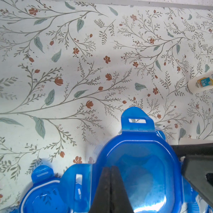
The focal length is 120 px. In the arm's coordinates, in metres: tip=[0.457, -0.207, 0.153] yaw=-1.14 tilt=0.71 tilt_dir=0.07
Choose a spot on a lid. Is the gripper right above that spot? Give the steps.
Lid: at (146, 165)
Going straight down, the gripper lands at: (91, 147)
Offset right in the picture ≈ 0.030 m
Offset up in the picture ≈ 0.003 m
Picture right, in the arm's axes = (cos(yaw), sin(yaw)) = (cos(-1.14), sin(-1.14)) = (0.418, -0.909)
Picture up, in the arm's axes = (-sin(yaw), cos(yaw)) = (0.909, 0.418)
Move = offset right * picture right + offset up * picture up = 0.030 * (0.418, -0.909) + 0.003 * (0.909, 0.418) = (0.015, -0.026) m
Goal = tip + move = (0.457, -0.207) + (0.015, -0.026) = (0.472, -0.233) m
Length of the move = sqrt(0.015^2 + (-0.026)^2) = 0.030 m
Lined up (within 0.02 m)? 0.030 >= 0.02, so no
